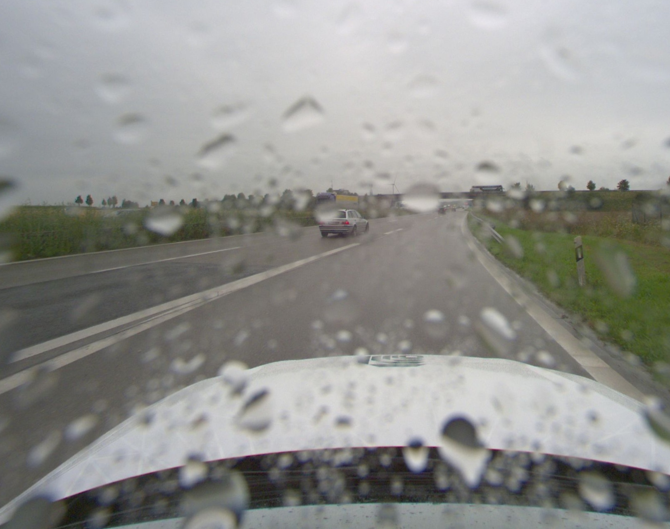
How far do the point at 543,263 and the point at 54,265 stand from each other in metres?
12.7

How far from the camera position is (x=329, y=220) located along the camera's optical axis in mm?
18537

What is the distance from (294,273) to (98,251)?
30.7 ft

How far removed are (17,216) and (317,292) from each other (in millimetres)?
11619

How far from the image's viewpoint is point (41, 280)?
904 centimetres

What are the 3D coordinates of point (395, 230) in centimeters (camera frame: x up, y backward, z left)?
(213, -2509, -393)

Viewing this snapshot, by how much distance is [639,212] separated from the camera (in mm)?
19093

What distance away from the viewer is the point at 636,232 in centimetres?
1703

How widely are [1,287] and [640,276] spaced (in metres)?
13.0

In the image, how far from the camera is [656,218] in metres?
17.0

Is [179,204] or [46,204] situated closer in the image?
[46,204]

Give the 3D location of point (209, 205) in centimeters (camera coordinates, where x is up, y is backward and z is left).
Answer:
(345, -2375, 703)

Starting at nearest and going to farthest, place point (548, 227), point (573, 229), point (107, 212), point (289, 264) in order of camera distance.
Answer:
point (289, 264) < point (107, 212) < point (573, 229) < point (548, 227)

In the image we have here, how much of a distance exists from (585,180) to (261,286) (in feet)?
20.8

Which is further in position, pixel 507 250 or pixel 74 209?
pixel 74 209

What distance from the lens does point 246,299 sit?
6.73 meters

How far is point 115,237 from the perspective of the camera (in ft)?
51.9

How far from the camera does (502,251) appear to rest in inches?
488

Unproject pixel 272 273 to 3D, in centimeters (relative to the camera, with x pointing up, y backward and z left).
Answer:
(-16, -927, 134)

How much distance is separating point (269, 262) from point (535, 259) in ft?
24.1

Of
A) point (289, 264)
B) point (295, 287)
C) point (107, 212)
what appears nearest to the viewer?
point (295, 287)

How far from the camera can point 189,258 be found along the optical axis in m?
12.0
